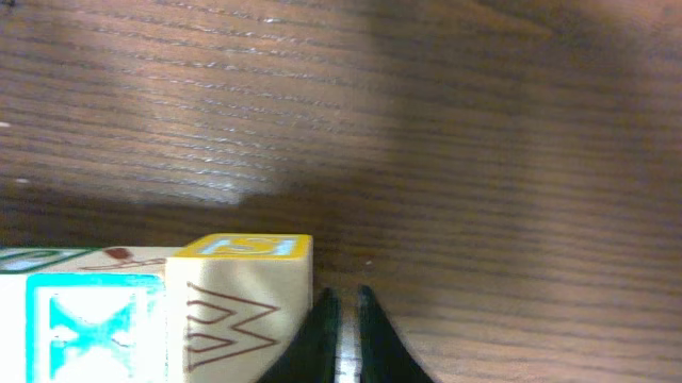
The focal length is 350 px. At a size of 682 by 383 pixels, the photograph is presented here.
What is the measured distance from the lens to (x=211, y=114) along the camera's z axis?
103 mm

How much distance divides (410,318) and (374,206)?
0.121 ft

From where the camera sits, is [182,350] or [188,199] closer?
[182,350]

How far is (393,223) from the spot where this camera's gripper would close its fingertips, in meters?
0.03

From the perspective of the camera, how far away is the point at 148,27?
0.10 meters

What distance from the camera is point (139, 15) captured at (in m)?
0.10

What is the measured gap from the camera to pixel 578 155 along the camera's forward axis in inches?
4.27

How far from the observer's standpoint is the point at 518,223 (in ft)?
0.35

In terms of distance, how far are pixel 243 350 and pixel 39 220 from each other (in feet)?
0.26

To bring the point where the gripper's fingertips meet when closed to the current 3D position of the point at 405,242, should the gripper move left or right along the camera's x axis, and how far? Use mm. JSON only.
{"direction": "right", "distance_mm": 21}

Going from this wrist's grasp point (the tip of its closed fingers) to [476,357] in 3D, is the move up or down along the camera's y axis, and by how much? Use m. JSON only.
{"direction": "down", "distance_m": 0.018}

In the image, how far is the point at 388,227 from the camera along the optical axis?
0.11 metres

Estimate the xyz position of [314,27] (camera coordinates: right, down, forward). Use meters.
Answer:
(-0.007, -0.049, 0.104)

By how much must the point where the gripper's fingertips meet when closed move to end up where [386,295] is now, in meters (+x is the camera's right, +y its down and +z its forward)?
(0.015, -0.002, 0.012)

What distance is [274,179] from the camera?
10.5 centimetres

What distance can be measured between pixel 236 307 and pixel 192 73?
70 millimetres

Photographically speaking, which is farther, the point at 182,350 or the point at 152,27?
the point at 152,27

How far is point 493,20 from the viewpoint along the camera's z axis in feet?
0.35

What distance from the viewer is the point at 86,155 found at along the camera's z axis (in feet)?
0.34

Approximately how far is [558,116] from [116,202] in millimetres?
139

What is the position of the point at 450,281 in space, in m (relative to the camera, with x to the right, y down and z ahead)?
(0.035, 0.029, 0.108)

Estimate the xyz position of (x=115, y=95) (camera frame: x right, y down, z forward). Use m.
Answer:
(-0.066, -0.028, 0.102)

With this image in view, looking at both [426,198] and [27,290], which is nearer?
[27,290]

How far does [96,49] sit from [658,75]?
174 millimetres

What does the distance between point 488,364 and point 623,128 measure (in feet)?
0.28
